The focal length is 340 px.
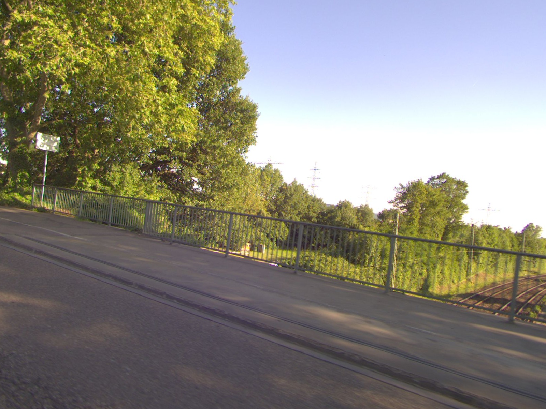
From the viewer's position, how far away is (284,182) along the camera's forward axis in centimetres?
6440

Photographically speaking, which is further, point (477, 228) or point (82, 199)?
point (477, 228)

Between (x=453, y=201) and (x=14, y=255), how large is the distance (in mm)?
66947

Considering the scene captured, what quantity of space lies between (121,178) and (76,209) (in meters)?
2.71

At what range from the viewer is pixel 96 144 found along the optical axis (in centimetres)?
1732

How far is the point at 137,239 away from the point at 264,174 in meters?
50.4

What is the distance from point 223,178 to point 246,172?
6733 millimetres

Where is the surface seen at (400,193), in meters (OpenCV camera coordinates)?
(20.31, -1.70, 54.74)

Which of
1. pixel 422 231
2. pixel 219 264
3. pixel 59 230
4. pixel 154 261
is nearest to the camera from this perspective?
pixel 154 261

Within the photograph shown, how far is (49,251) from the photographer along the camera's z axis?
7.28 m

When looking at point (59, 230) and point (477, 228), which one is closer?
point (59, 230)

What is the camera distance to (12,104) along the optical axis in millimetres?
17528

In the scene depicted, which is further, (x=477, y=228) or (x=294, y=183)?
(x=477, y=228)

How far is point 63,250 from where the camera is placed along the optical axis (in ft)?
24.7

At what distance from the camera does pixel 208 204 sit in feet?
89.2

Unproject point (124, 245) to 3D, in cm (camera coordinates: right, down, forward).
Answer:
(-415, 110, 922)

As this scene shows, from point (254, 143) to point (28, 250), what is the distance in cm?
2449

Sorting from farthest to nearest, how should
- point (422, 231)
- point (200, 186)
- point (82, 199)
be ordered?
point (422, 231) → point (200, 186) → point (82, 199)

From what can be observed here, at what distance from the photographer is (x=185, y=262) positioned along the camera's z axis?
785 centimetres

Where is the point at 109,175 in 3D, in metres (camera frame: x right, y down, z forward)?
(-9.81, -1.70, 19.81)

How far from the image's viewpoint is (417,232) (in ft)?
176

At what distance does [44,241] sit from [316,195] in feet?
219

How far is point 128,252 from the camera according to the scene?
8295 millimetres
